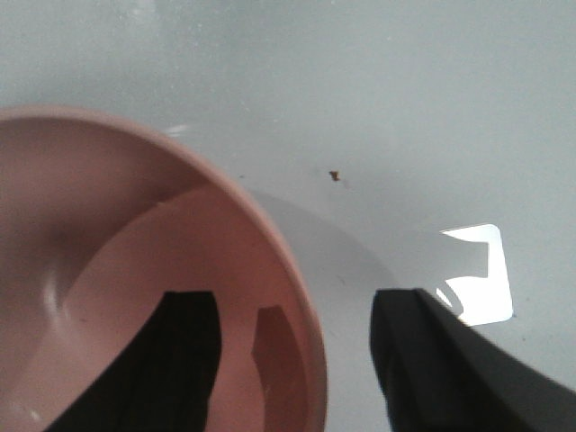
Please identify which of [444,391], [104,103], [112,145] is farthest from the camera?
[104,103]

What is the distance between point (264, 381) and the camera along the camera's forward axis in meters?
0.162

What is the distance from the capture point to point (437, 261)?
159mm

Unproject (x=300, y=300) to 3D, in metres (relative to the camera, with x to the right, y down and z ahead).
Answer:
(0.006, 0.035, 0.163)

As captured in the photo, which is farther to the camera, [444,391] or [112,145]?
[112,145]

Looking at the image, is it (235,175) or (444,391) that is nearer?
(444,391)

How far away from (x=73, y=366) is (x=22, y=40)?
12.5 cm

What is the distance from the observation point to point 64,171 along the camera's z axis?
0.142 m

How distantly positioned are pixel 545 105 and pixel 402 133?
0.152ft

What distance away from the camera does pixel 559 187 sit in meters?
0.150

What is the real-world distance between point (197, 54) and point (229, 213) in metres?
0.058

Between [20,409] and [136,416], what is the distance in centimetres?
12.6

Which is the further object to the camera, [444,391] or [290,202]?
[290,202]

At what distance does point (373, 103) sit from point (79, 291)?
12.9cm

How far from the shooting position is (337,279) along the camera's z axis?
0.164 m

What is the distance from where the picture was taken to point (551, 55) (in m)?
0.146

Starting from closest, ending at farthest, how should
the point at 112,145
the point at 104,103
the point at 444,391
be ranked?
the point at 444,391 → the point at 112,145 → the point at 104,103

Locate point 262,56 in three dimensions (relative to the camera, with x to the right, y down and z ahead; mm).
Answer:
(-8, -53, 158)

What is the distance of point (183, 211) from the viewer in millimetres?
162

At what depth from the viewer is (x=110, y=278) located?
6.60 inches

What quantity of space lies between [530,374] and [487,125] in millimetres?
98

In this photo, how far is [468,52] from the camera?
14.9 centimetres

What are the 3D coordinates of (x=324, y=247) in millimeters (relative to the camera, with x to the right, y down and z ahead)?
(14, 16, 163)
